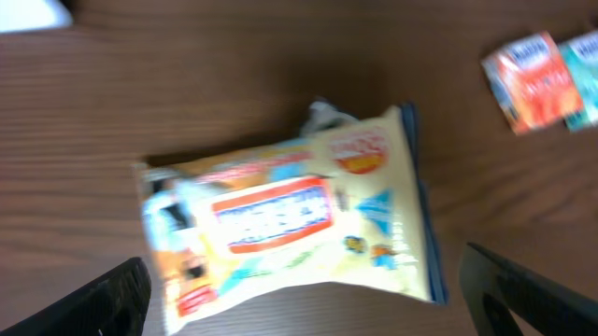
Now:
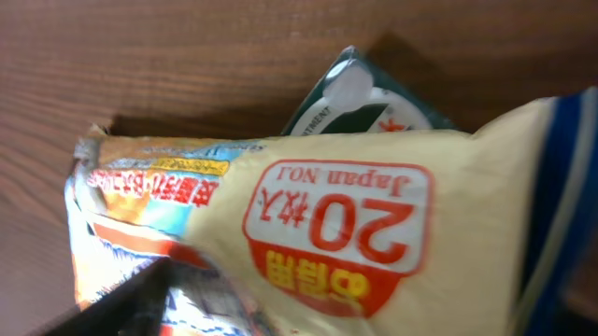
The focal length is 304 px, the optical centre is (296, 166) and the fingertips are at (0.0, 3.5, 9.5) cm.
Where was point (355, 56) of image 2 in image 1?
[326, 101]
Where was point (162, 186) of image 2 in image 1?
[275, 161]
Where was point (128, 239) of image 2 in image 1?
[269, 192]
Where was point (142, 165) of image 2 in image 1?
[251, 161]
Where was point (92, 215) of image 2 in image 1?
[213, 198]
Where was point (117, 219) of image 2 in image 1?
[248, 187]
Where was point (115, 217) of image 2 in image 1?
[244, 187]
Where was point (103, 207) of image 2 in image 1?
[226, 189]
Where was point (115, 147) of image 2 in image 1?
[194, 164]
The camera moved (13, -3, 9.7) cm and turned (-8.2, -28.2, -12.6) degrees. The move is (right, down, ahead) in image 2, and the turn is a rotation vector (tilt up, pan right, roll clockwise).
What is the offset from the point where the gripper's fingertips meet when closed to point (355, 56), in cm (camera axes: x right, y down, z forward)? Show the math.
Match in image 1: (326, 101)
Lens distortion: small
Corrected for the turn = (326, 101) rotated by (8.2, 28.2, 12.6) degrees = (529, 63)
Shift in x = 529 - 355 = 174 px
Pixels from centre = 529 - 296 = 233 px
Depth = (focal length · move right - pixels from centre · move ahead) / shift = (304 · 13 - 233 · 9.7) / 174 = (3952 - 2260.1) / 174 = 1691.9 / 174 = 9.7 cm
Right of the camera = (x - centre x) · depth / focal length = (355 - 296) · 9.7 / 304 = 1.9 cm
Down from the camera = (y - centre y) · depth / focal length = (56 - 166) · 9.7 / 304 = -3.5 cm
Offset = (right, down, depth) - fingertips = (1.9, -3.5, 9.7) - (0.0, 3.5, 9.5) = (1.9, -7.0, 0.2) cm
Between the fingers? no
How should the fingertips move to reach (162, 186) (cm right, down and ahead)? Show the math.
Match in image 1: (275, 161)
Lens distortion: small
Corrected for the turn = (275, 161) rotated by (8.2, 28.2, 12.6) degrees = (440, 127)
Shift in x = 440 - 162 = 278 px
Pixels from centre = 440 - 296 = 144 px
Depth = (focal length · move right - pixels from centre · move ahead) / shift = (304 · 13 - 144 · 9.7) / 278 = (3952 - 1396.8) / 278 = 2555.2 / 278 = 9.2 cm
Right of the camera = (x - centre x) · depth / focal length = (162 - 296) · 9.2 / 304 = -4.1 cm
Down from the camera = (y - centre y) · depth / focal length = (186 - 166) · 9.2 / 304 = 0.6 cm
Offset = (right, down, depth) - fingertips = (-4.1, 0.6, 9.2) - (0.0, 3.5, 9.5) = (-4.1, -2.9, -0.3) cm
Between the fingers? no
